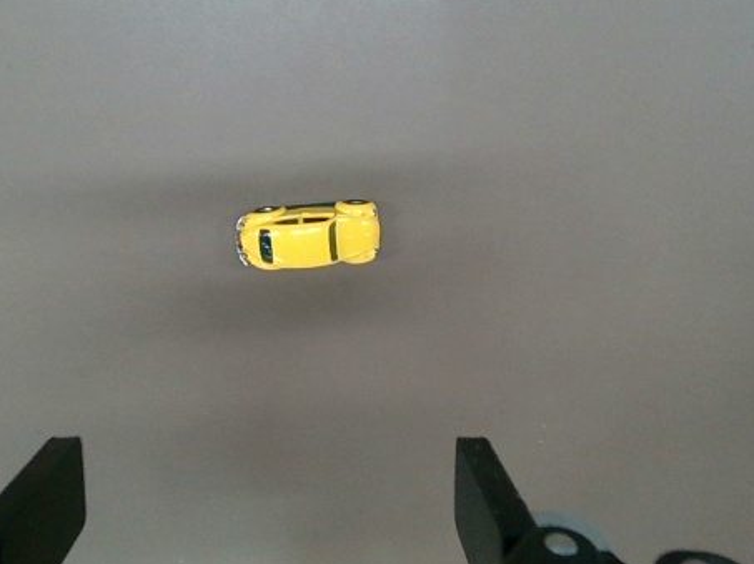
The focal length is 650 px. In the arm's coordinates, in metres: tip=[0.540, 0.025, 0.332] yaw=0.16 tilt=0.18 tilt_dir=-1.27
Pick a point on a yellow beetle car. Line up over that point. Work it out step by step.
Yellow beetle car: at (297, 235)
Where the gripper would land: (285, 171)
Gap right in the image ≈ 0.007 m
Gap up in the image ≈ -0.040 m
Image right, in the arm's axes = (cos(yaw), sin(yaw)) = (cos(0.16), sin(0.16)) = (0.987, 0.159)
Image up, in the arm's axes = (-sin(yaw), cos(yaw)) = (-0.159, 0.987)
Move = gap right * image right + gap up * image up = 0.007 * (0.987, 0.159) + (-0.040) * (-0.159, 0.987) = (0.013, -0.038) m
Target = tip + move = (0.540, 0.025) + (0.013, -0.038) = (0.553, -0.013) m
Length of the move = sqrt(0.013^2 + (-0.038)^2) = 0.040 m
Lined up before the move (within 0.02 m)? 0.040 >= 0.02, so no
